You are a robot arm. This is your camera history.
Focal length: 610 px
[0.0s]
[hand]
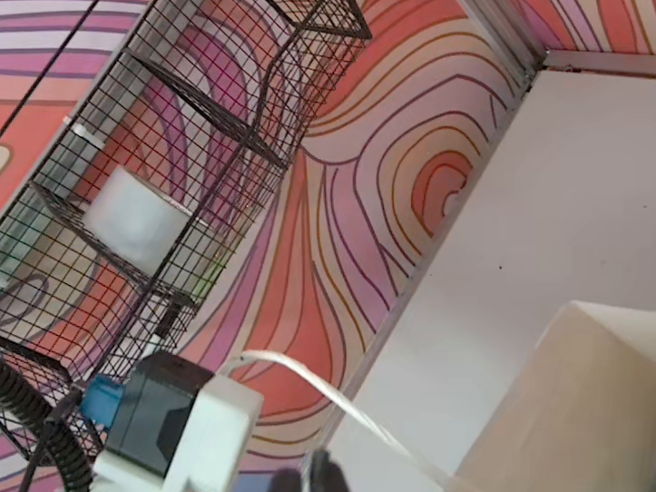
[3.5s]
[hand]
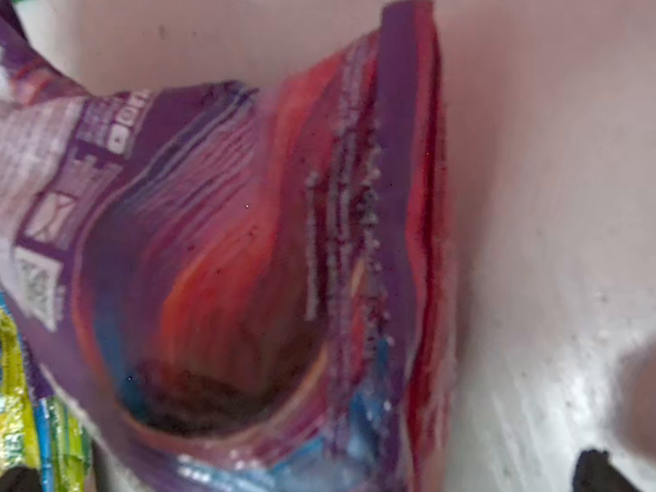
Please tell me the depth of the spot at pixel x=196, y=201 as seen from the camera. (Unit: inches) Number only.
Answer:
3.8
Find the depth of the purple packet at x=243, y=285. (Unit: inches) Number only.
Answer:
3.6
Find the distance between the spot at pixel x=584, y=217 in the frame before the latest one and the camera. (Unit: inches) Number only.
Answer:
23.0
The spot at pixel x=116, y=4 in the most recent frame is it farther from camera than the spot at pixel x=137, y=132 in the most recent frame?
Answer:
yes
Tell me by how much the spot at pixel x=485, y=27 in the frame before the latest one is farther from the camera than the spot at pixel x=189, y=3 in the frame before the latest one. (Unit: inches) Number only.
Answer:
8.3
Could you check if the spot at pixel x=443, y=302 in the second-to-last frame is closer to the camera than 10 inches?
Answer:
no
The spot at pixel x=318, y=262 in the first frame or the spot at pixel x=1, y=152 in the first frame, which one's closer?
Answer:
spot at pixel x=1, y=152 in the first frame
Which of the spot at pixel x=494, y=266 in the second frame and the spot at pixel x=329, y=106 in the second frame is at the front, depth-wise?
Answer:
spot at pixel x=329, y=106 in the second frame
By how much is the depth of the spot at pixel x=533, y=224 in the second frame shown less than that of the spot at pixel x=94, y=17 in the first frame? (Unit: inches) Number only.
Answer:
15.0
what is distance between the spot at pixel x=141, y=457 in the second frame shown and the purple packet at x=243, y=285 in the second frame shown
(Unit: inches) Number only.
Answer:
1.3
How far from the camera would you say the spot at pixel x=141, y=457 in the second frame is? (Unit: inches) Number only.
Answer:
4.0
